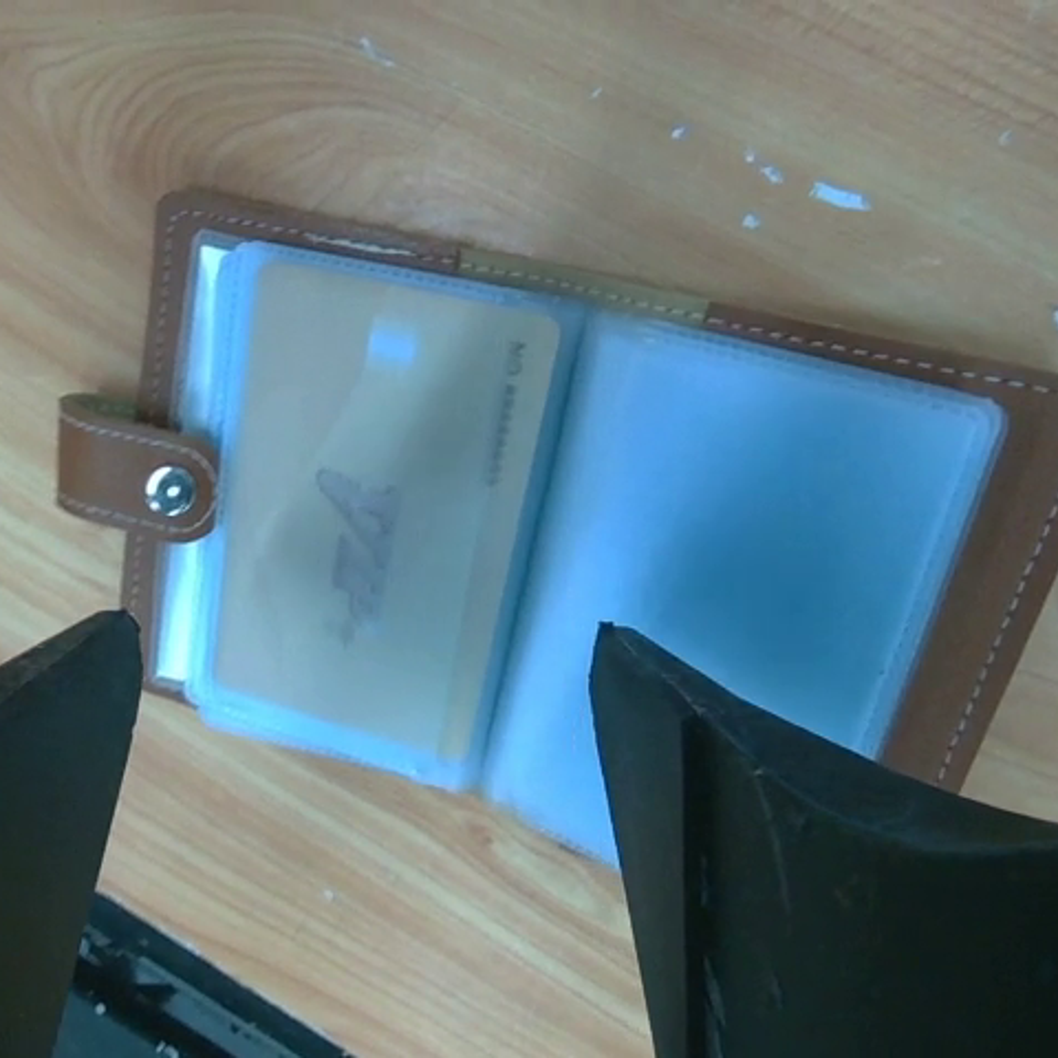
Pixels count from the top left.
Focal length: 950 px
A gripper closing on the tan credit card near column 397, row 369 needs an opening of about 0.055 metres.
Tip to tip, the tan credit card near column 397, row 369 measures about 0.085 metres.
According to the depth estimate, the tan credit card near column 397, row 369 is 0.163 metres from the camera.
